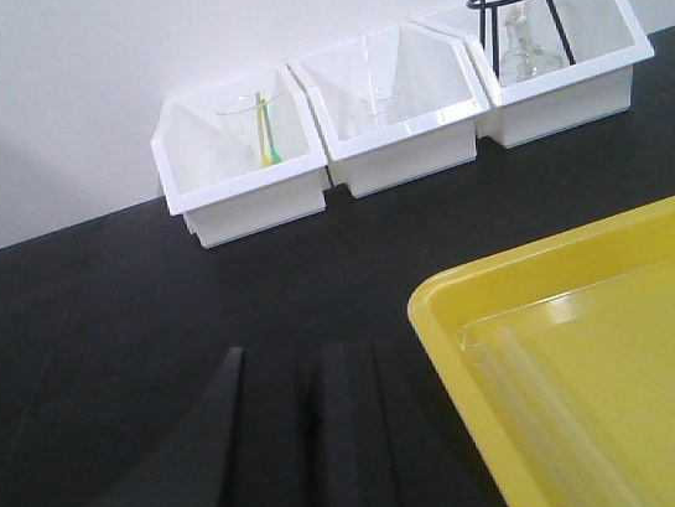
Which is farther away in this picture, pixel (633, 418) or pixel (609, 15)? Pixel (609, 15)
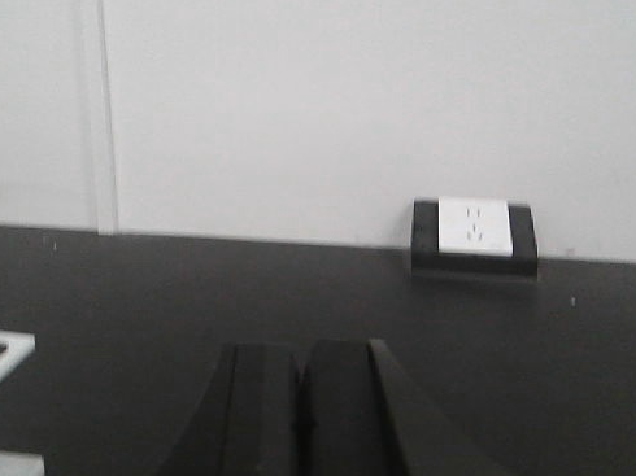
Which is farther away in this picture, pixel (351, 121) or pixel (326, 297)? Pixel (351, 121)
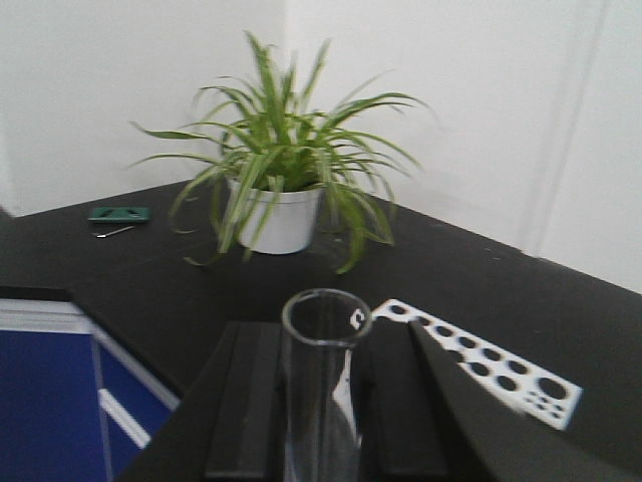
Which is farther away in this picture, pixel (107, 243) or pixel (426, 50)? Pixel (426, 50)
